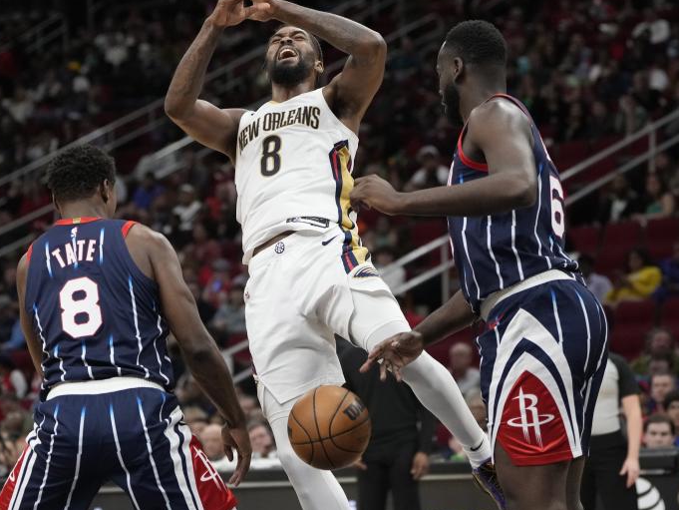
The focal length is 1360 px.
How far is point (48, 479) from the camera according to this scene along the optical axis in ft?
16.3

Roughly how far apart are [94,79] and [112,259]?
1988cm

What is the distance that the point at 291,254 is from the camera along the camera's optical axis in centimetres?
582

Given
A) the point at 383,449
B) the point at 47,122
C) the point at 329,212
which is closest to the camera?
the point at 329,212

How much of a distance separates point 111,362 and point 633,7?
50.6 feet

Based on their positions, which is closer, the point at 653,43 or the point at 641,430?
the point at 641,430

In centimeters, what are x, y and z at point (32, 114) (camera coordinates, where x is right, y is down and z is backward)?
(-542, -248, -2380)

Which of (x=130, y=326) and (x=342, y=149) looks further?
(x=342, y=149)

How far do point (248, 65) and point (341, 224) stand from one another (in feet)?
56.6

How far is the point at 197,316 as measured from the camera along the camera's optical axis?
5.25 metres

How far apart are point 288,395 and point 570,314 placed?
1489 mm

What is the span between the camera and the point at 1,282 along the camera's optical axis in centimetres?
1940

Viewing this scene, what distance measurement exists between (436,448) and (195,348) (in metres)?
6.88

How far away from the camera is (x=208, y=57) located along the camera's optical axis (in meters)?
6.15

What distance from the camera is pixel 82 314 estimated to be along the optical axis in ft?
16.6

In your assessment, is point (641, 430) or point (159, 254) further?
point (641, 430)

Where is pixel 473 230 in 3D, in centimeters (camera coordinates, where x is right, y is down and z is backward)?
(48, -9, -494)

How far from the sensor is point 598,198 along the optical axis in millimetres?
15853

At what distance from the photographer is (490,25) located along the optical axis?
5198 mm

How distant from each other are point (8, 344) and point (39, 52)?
10.4m

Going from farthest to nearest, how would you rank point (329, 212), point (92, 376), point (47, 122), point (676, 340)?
1. point (47, 122)
2. point (676, 340)
3. point (329, 212)
4. point (92, 376)

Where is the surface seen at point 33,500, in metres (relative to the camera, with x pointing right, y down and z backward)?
(-1.13, 0.90, -4.98)

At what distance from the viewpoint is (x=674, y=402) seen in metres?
10.3
